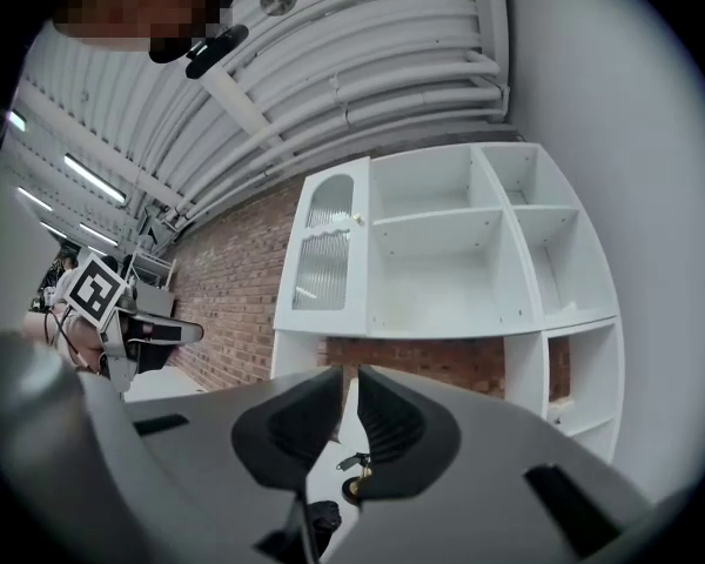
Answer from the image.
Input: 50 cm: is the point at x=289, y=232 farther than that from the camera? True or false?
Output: True.
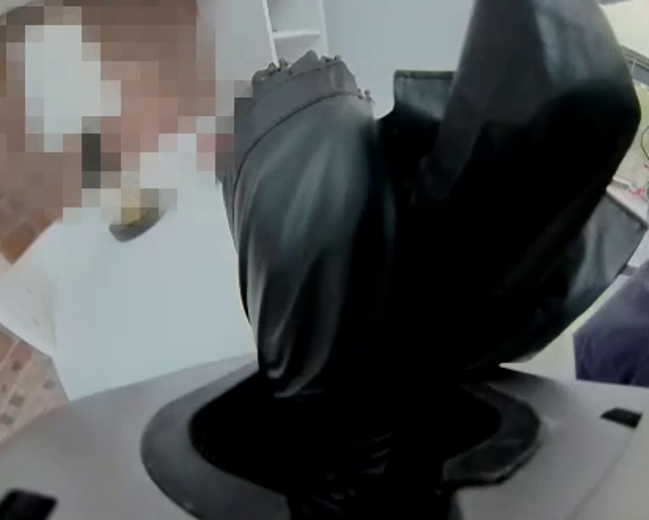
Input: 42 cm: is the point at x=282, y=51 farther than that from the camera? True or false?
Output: True.
